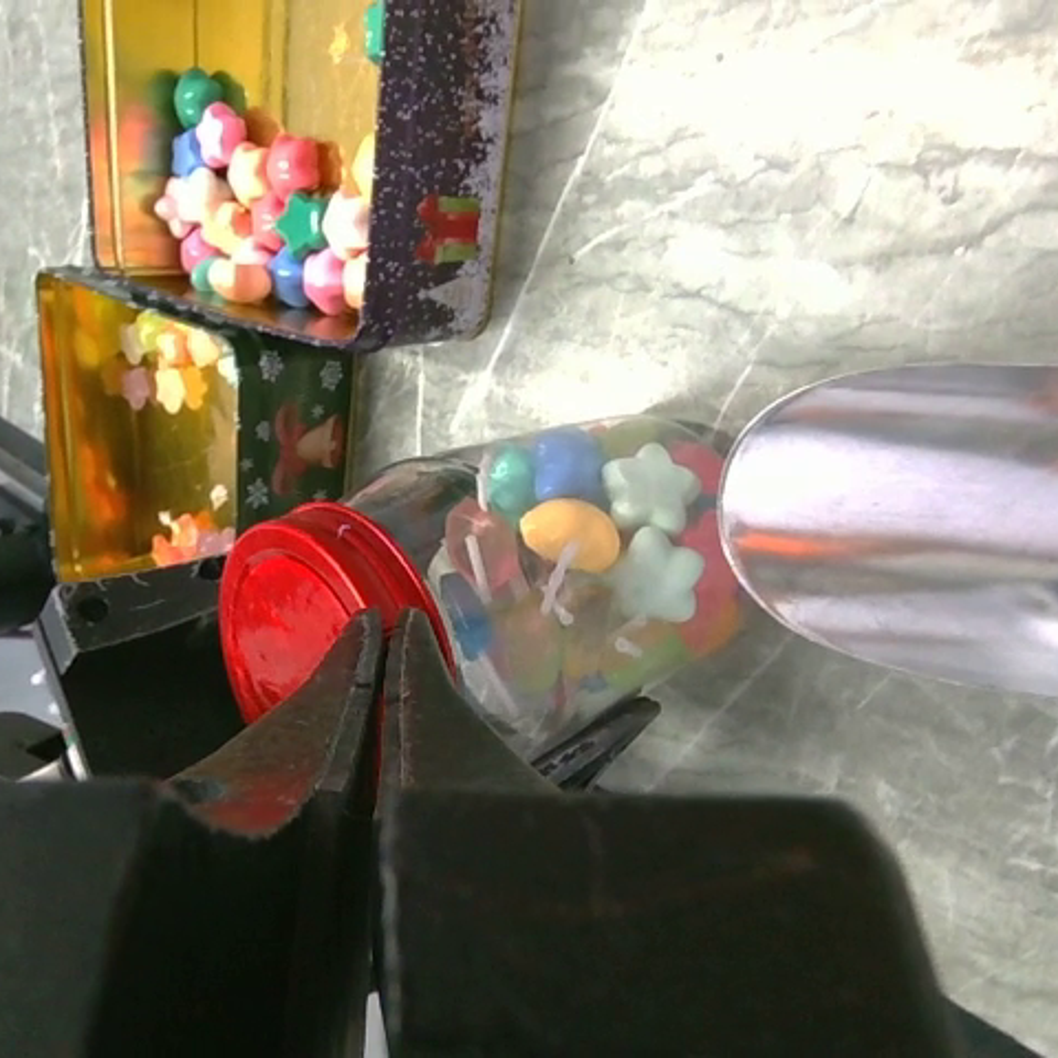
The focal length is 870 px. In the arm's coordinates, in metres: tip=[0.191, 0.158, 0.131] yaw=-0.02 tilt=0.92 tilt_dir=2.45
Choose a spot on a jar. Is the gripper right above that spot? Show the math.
Jar: at (558, 552)
Going straight down, the gripper lands at: (615, 534)
Offset right in the image ≈ -0.004 m
Offset up in the image ≈ -0.001 m
Image right, in the arm's axes = (cos(yaw), sin(yaw)) = (cos(-0.02), sin(-0.02)) = (1.000, -0.020)
Image up, in the arm's axes = (-sin(yaw), cos(yaw)) = (0.020, 1.000)
Move = offset right × image right + offset up × image up = -0.004 × (1.000, -0.020) + (-0.001) × (0.020, 1.000) = (-0.004, -0.001) m
New position = tip + move = (0.191, 0.158) + (-0.004, -0.001) = (0.187, 0.157) m
Length of the move = √((-0.004)² + (-0.001)²) = 0.004 m
Lined up (within 0.02 m)? 0.004 < 0.02, so yes
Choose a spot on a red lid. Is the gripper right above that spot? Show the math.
Red lid: at (303, 571)
Going straight down, the gripper lands at: (615, 534)
Offset right in the image ≈ -0.021 m
Offset up in the image ≈ 0.006 m, after correcting for the viewing angle (in raw pixels, the point is below the landing spot)
Image right, in the arm's axes = (cos(yaw), sin(yaw)) = (cos(-0.02), sin(-0.02)) = (1.000, -0.020)
Image up, in the arm's axes = (-sin(yaw), cos(yaw)) = (0.020, 1.000)
Move = offset right × image right + offset up × image up = -0.021 × (1.000, -0.020) + 0.006 × (0.020, 1.000) = (-0.021, 0.006) m
New position = tip + move = (0.191, 0.158) + (-0.021, 0.006) = (0.170, 0.164) m
Length of the move = √((-0.021)² + 0.006²) = 0.022 m
Lined up (within 0.02 m)? 0.022 ≥ 0.02, so no
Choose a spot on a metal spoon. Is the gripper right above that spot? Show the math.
Metal spoon: at (915, 512)
Going straight down, the gripper lands at: (615, 534)
Offset right in the image ≈ 0.058 m
Offset up in the image ≈ 0.018 m
Image right, in the arm's axes = (cos(yaw), sin(yaw)) = (cos(-0.02), sin(-0.02)) = (1.000, -0.020)
Image up, in the arm's axes = (-sin(yaw), cos(yaw)) = (0.020, 1.000)
Move = offset right × image right + offset up × image up = 0.058 × (1.000, -0.020) + 0.018 × (0.020, 1.000) = (0.058, 0.017) m
New position = tip + move = (0.191, 0.158) + (0.058, 0.017) = (0.249, 0.175) m
Length of the move = √(0.058² + 0.017²) = 0.060 m
Lined up (within 0.02 m)? 0.060 ≥ 0.02, so no
